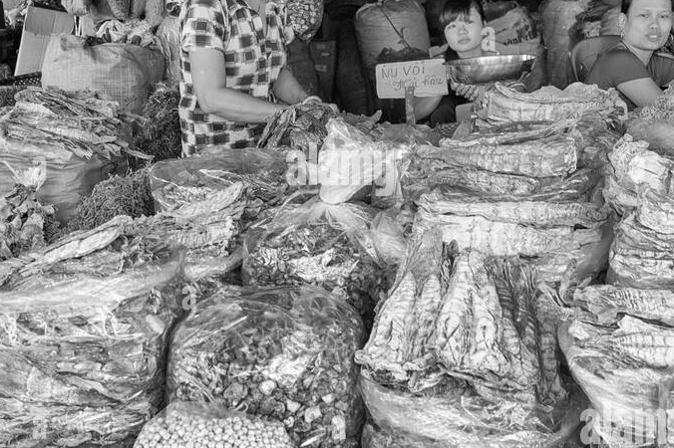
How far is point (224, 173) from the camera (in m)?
2.367
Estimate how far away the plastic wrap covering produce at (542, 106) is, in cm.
224.6
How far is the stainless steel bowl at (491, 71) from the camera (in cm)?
391.8
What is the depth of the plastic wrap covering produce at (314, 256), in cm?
206.4
